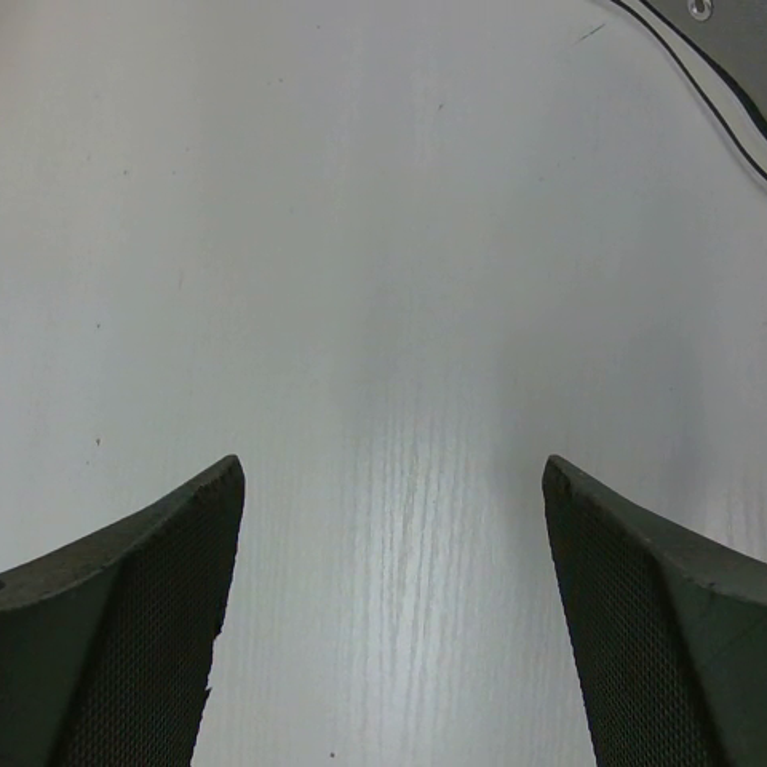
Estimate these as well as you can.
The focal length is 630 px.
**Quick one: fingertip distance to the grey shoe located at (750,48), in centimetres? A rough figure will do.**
Close to 18 centimetres.

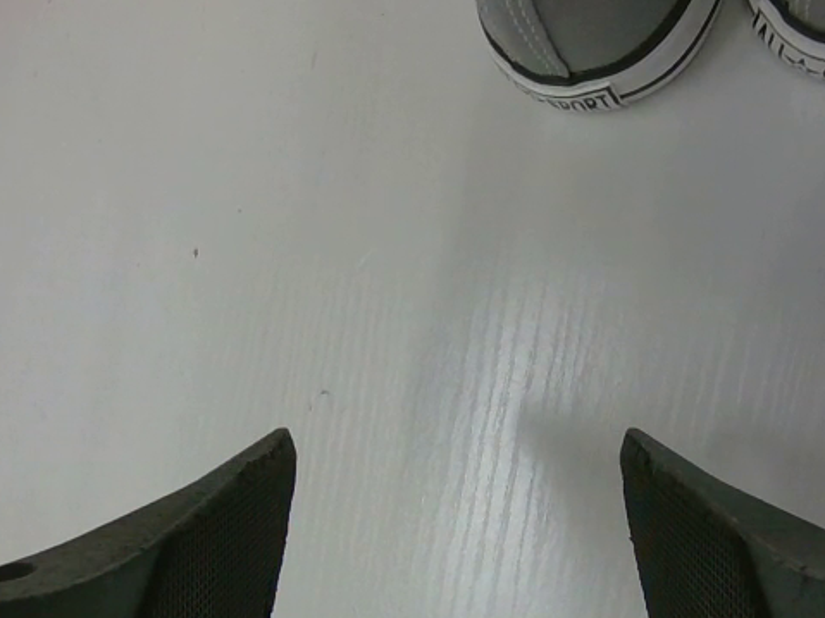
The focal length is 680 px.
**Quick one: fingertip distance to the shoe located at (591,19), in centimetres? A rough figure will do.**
Close to 10 centimetres.

